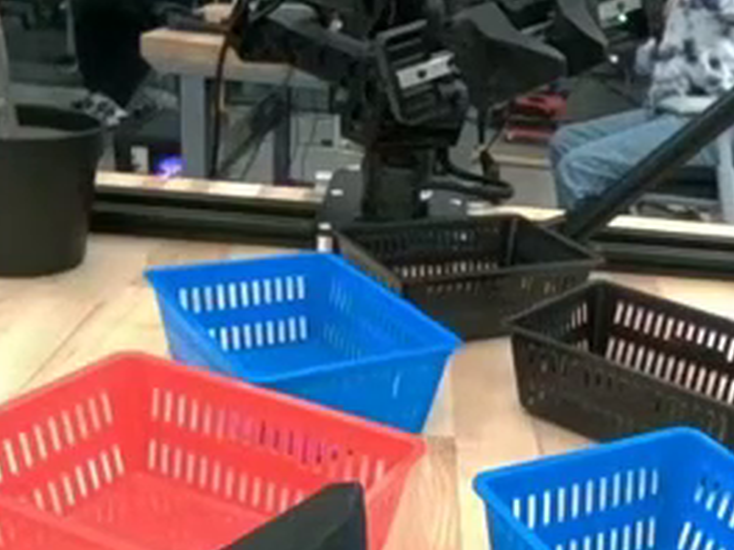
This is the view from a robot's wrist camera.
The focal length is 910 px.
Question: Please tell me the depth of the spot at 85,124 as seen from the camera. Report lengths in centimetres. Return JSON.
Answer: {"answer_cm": 70.9}

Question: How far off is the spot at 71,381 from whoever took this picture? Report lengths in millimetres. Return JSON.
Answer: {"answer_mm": 397}

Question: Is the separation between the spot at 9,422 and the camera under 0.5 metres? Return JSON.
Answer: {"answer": true}

